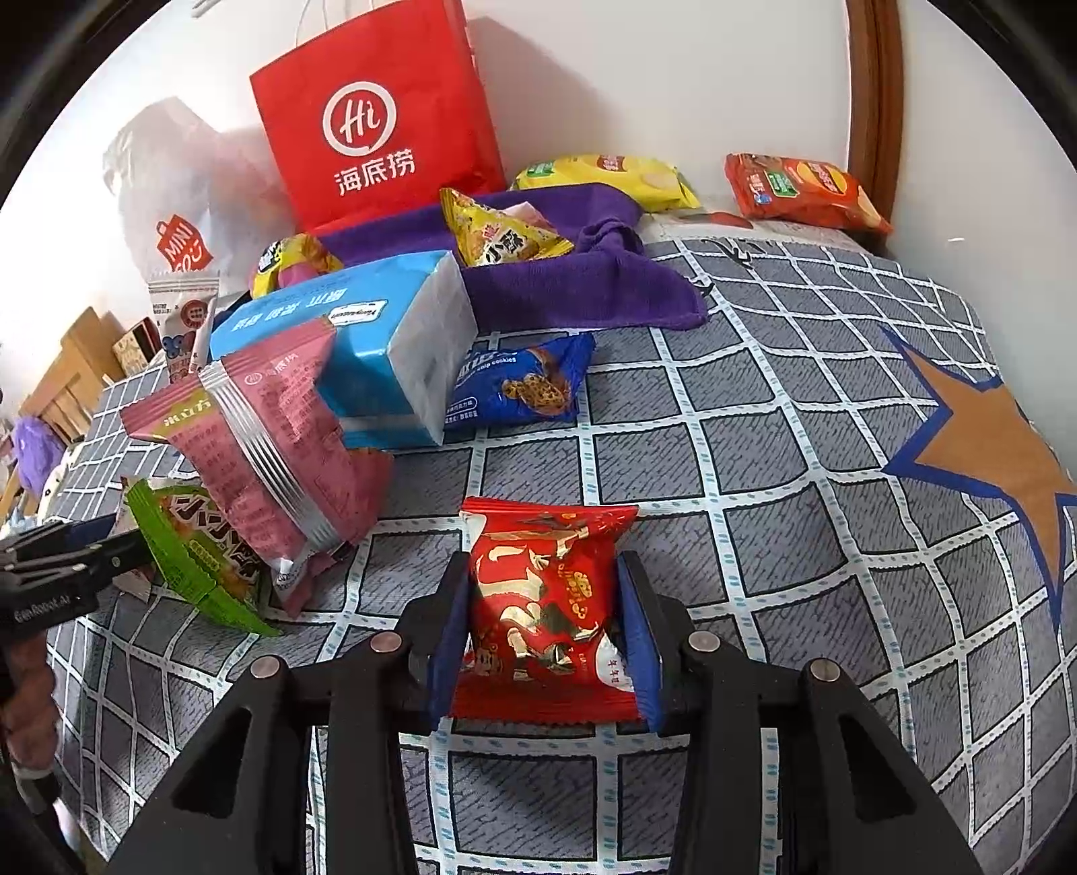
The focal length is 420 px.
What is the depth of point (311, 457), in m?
0.106
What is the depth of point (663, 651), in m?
0.073
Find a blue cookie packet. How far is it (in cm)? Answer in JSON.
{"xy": [503, 387], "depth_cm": 16.4}
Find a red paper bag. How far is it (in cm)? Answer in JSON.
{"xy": [361, 128], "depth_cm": 27.9}
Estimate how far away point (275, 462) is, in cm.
9.8
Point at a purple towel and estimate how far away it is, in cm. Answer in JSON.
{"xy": [604, 284], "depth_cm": 19.4}
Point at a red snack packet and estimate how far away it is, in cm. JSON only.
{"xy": [544, 660], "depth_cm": 9.1}
